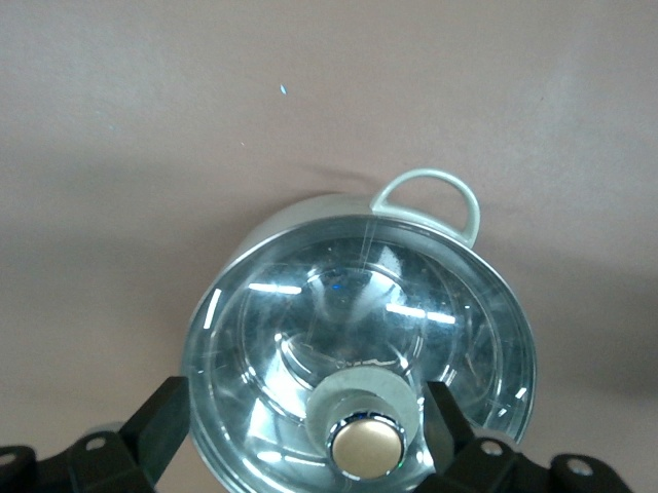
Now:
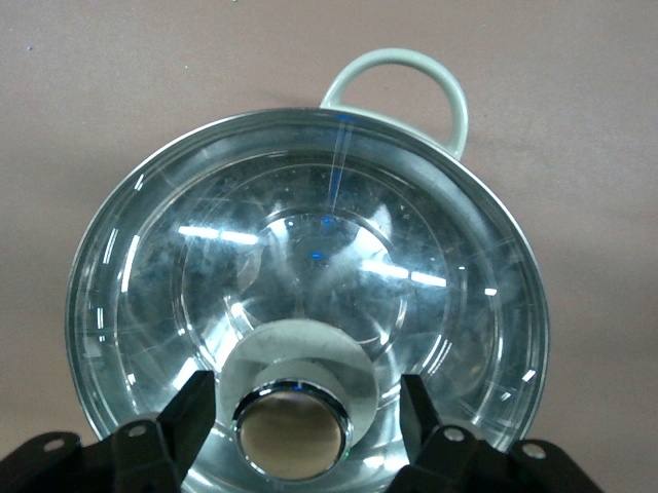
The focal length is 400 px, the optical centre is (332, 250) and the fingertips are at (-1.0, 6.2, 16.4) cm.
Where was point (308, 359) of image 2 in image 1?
[372, 394]
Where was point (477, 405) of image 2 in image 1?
[483, 418]
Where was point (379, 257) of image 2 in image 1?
[401, 301]
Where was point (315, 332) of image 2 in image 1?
[376, 375]
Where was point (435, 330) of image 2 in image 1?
[447, 354]
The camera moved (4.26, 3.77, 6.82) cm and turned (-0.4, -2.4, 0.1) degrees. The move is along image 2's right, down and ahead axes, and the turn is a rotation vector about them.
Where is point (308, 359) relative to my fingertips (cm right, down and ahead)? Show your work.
Match in image 1: (372, 394)
Lens distortion: small
With the camera's turn undone = (372, 394) rotated by (0.4, 2.4, -0.1) degrees = (389, 391)
Disparity in x = 389 − 308 = 81 px
Pixels from centre = 389 − 332 = 57 px
Depth = (focal length × move right − pixels from centre × move ahead) ÷ disparity = (400 × 4.26 − 57 × 6.82) ÷ 81 = (1704 − 388.74) ÷ 81 = 1315.26 ÷ 81 = 16.2 cm
Right of the camera = (x − centre x) × depth ÷ focal length = (308 − 332) × 16.2 ÷ 400 = -1.0 cm
Down from the camera = (y − centre y) × depth ÷ focal length = (359 − 250) × 16.2 ÷ 400 = 4.4 cm
From the fingertips = (right, down, depth) − fingertips = (-1.0, 4.4, 16.2) − (-1.0, 6.2, 16.4) = (0.0, -1.8, -0.2) cm
Between the fingers? maybe
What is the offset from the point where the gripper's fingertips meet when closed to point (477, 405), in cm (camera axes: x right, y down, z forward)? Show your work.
Match in image 1: (483, 418)
Lens distortion: small
With the camera's turn undone = (483, 418) rotated by (0.4, 2.4, -0.1) degrees = (502, 417)
Disparity in x = 502 − 477 = 25 px
Pixels from centre = 502 − 332 = 170 px
Depth = (focal length × move right − pixels from centre × move ahead) ÷ disparity = (400 × 4.26 − 170 × 6.82) ÷ 25 = (1704 − 1159.4) ÷ 25 = 544.6 ÷ 25 = 21.8 cm
Right of the camera = (x − centre x) × depth ÷ focal length = (477 − 332) × 21.8 ÷ 400 = 7.9 cm
Down from the camera = (y − centre y) × depth ÷ focal length = (405 − 250) × 21.8 ÷ 400 = 8.4 cm
From the fingertips = (right, down, depth) − fingertips = (7.9, 8.4, 21.8) − (-1.0, 6.2, 16.4) = (8.9, 2.2, 5.4) cm
Between the fingers? no
